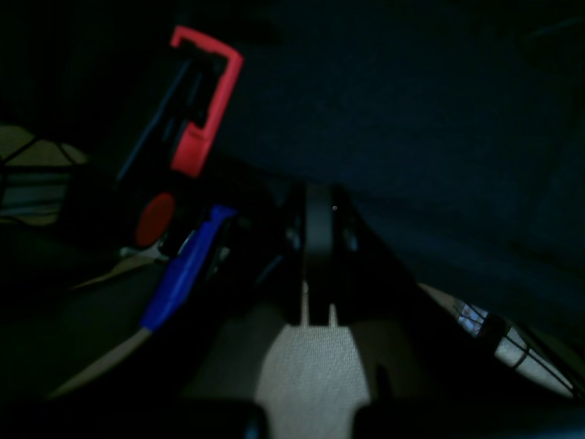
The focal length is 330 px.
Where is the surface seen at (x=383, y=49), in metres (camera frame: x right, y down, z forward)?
(0.035, -0.065, 0.125)

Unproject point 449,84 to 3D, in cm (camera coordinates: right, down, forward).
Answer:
(6.0, -5.1, 12.2)

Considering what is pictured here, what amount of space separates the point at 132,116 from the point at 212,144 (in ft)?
0.12

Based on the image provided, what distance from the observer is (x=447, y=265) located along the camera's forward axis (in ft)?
0.45

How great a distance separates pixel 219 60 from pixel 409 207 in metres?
0.09

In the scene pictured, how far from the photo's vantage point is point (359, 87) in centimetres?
12.9

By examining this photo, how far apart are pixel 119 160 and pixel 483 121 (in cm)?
12.9

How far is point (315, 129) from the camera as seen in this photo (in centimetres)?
13.4

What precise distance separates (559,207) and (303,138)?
0.10 m

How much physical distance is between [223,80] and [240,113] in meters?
0.01

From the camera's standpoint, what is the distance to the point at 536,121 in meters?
0.12

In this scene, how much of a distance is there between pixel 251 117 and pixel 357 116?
0.04 meters

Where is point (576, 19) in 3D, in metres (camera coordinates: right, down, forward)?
(0.101, -0.071, 0.110)

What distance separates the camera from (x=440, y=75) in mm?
122

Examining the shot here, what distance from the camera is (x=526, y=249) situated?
0.415ft

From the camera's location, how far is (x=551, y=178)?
11.9 cm

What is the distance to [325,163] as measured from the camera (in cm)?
13.6

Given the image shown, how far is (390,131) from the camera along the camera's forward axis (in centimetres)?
12.9
